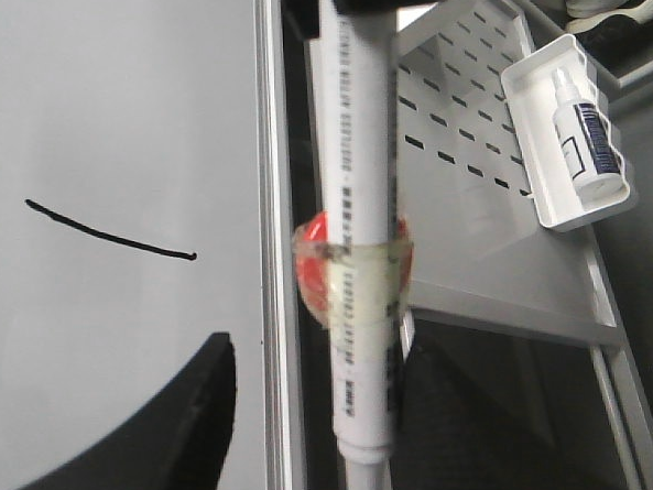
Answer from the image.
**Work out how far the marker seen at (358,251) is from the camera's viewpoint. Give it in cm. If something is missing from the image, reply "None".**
9.7 cm

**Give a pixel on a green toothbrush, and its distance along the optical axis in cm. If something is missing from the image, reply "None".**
None

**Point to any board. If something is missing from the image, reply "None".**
(111,108)

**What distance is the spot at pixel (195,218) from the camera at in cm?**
25.9 cm

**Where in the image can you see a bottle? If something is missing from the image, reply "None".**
(580,137)

